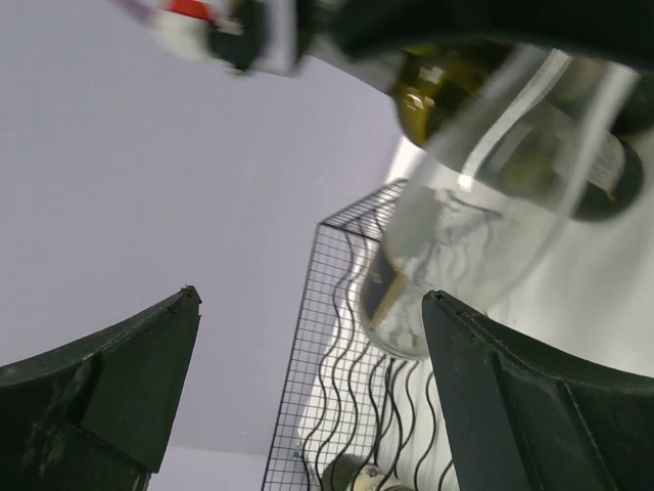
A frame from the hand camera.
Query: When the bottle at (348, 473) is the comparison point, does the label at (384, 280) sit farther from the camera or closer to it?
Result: closer
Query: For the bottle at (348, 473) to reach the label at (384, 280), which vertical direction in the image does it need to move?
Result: up
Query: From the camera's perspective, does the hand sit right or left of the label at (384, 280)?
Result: left
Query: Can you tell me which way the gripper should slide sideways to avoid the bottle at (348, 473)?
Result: left
